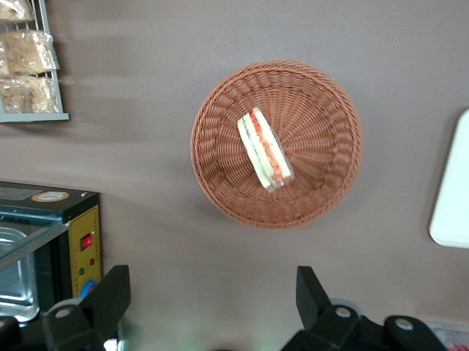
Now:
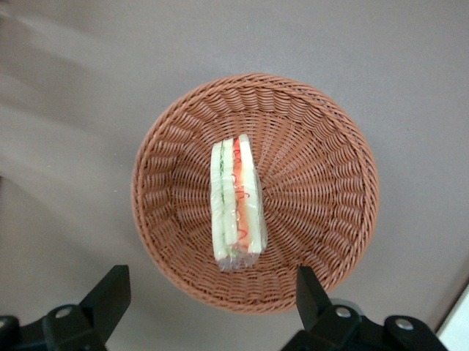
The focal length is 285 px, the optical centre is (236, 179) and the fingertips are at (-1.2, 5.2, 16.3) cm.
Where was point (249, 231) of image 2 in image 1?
[280, 165]
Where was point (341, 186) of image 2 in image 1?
[332, 120]
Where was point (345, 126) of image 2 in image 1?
[320, 79]
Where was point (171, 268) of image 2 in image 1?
[236, 213]
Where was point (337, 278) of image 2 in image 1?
[348, 183]
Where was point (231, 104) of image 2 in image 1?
[240, 90]
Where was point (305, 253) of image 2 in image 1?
[323, 176]
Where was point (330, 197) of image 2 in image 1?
[328, 131]
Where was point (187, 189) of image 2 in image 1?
[228, 158]
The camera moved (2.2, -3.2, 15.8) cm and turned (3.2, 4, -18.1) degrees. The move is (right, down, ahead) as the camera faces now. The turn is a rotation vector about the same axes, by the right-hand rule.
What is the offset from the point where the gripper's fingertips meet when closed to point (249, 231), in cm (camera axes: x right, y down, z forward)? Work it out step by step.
Same point in image 1: (280, 165)
Lens distortion: small
Without the rotation = (280, 165) rotated by (-3.2, -4, 18.1) degrees = (260, 192)
Shift in y = 192 − 231 = -39 px
Pixels from centre = 192 − 179 = 13 px
Depth = (focal length × move down − pixels from centre × move ahead) / shift = (285 × (-3.2) − 13 × 15.8) / (-39) = (-912 − 205.4) / (-39) = -1117.4 / (-39) = 28.7 cm
Right of the camera = (x − centre x) × depth / focal length = (249 − 236) × 28.7 / 285 = 1.3 cm
Down from the camera = (y − centre y) × depth / focal length = (231 − 179) × 28.7 / 285 = 5.2 cm
Offset = (right, down, depth) − fingertips = (1.3, 5.2, 28.7) − (-1.2, 5.2, 16.3) = (2.5, 0.0, 12.4) cm
Is that point where the fingertips would close? no
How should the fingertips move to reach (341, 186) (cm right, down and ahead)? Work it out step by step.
Same point in image 1: (332, 120)
Lens distortion: small
Without the rotation = (332, 120) rotated by (-3.2, -4, 18.1) degrees = (321, 166)
Shift in x = 321 − 341 = -20 px
Pixels from centre = 321 − 236 = 85 px
Depth = (focal length × move right − pixels from centre × move ahead) / shift = (285 × 2.2 − 85 × 15.8) / (-20) = (627 − 1343) / (-20) = -716 / (-20) = 35.8 cm
Right of the camera = (x − centre x) × depth / focal length = (341 − 236) × 35.8 / 285 = 13.2 cm
Down from the camera = (y − centre y) × depth / focal length = (186 − 179) × 35.8 / 285 = 0.9 cm
Offset = (right, down, depth) − fingertips = (13.2, 0.9, 35.8) − (-1.2, 5.2, 16.3) = (14.4, -4.3, 19.5) cm
Is that point where the fingertips would close? no
